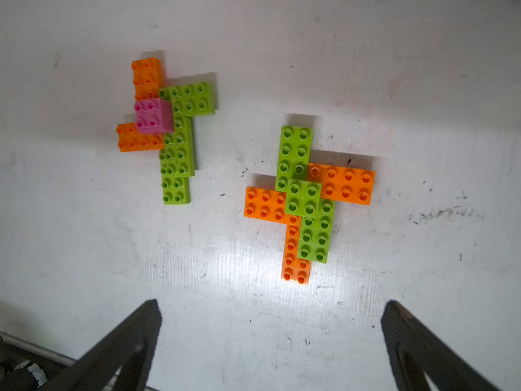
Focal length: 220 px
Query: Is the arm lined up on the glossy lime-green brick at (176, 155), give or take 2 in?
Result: No
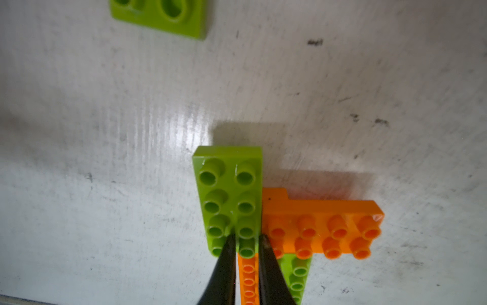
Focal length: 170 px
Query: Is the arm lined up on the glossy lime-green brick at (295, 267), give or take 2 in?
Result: Yes
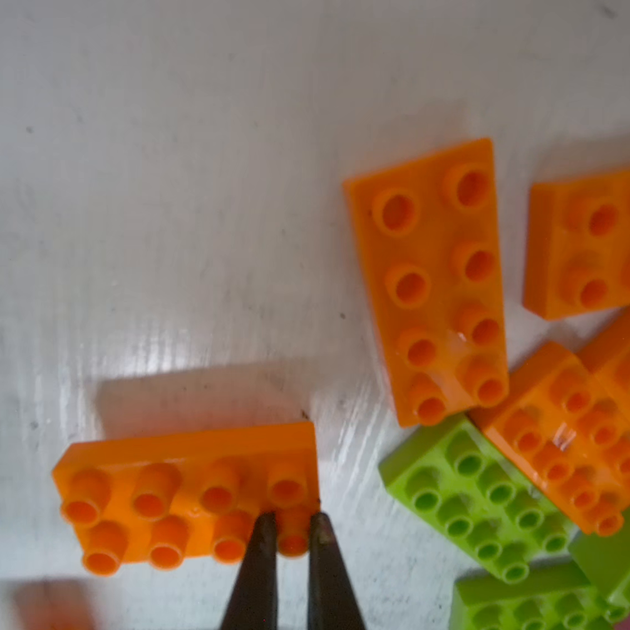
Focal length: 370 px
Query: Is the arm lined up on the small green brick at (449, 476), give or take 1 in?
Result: No
